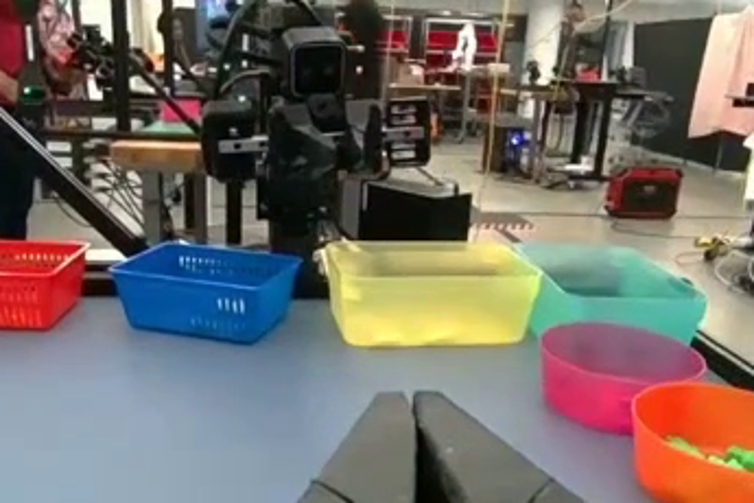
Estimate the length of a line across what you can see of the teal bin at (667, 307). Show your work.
True span ≈ 13.3 cm
Edges: (540, 287), (704, 297)
Span in pixels = √((704 − 540)² + (297 − 287)²) = 164 px
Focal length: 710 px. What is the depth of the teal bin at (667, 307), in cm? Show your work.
Depth = focal length × true span / span in pixels = 710 × 13.3 / 164 = 57.6 cm
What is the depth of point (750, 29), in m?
4.72
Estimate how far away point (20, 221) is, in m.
2.48
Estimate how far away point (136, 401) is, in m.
0.52
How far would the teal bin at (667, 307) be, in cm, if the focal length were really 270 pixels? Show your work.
Depth = focal length × true span / span in pixels = 270 × 13.3 / 164 = 21.9 cm
